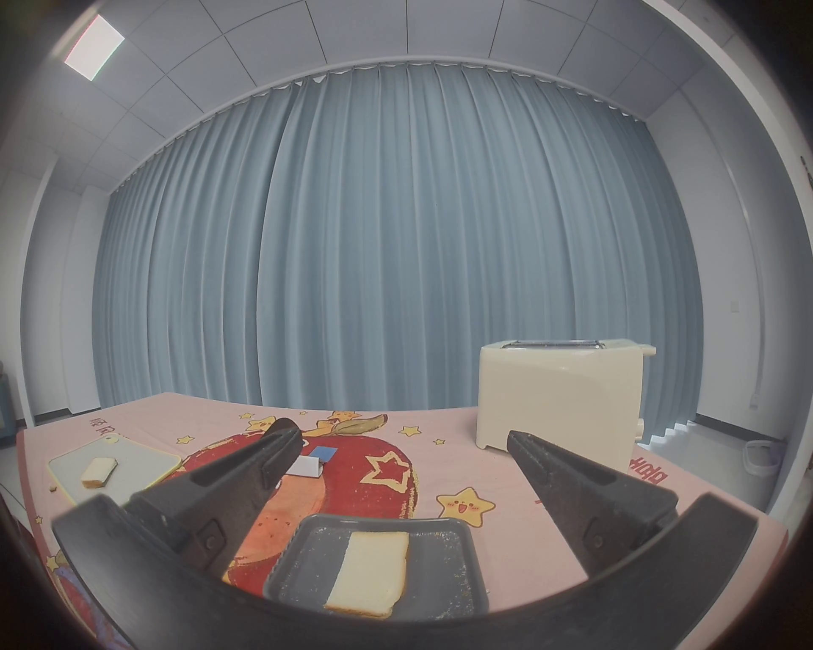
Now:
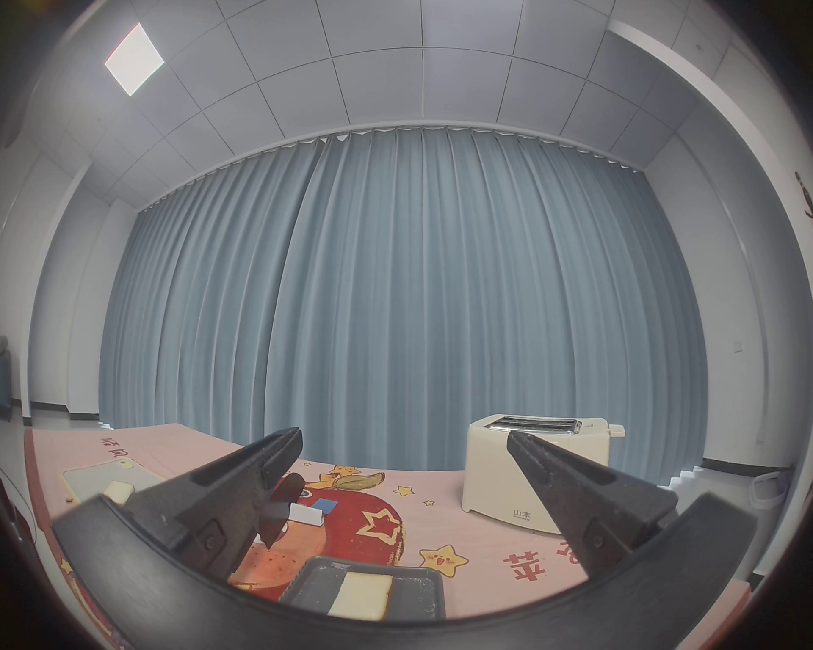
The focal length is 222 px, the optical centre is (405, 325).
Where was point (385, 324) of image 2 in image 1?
[377, 266]
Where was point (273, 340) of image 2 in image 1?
[260, 295]
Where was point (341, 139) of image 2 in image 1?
[317, 80]
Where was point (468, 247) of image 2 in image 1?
[461, 183]
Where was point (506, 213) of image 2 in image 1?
[501, 149]
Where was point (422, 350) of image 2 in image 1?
[418, 290]
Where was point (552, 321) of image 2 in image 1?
[551, 260]
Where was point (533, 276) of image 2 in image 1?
[531, 214]
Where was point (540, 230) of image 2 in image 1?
[537, 167]
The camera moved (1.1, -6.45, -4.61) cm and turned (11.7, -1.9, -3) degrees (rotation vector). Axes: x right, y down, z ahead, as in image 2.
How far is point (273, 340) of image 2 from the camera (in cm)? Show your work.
Match in image 1: (260, 295)
Lens distortion: too large to triangulate
Depth by eye ~ 105.6 cm
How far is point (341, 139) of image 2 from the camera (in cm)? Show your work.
Match in image 1: (317, 80)
Lens distortion: too large to triangulate
Depth by eye ~ 145.4 cm
